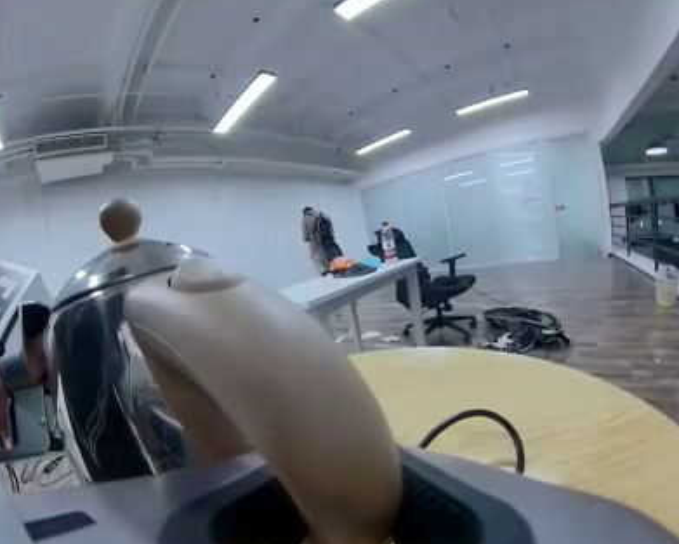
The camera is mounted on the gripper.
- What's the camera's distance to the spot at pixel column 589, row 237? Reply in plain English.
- I'd estimate 12.5 feet.
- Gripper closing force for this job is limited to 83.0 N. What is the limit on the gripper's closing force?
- 83.0 N
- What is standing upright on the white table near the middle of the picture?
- A plastic bottle
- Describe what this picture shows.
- A shiny kettle with a beige handle is close to the camera beside a round wooden table, with a white table, a black office chair and a person further back in a bright office.
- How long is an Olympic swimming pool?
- 50 metres
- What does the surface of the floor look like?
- It has a brownish-grey wood plank pattern.
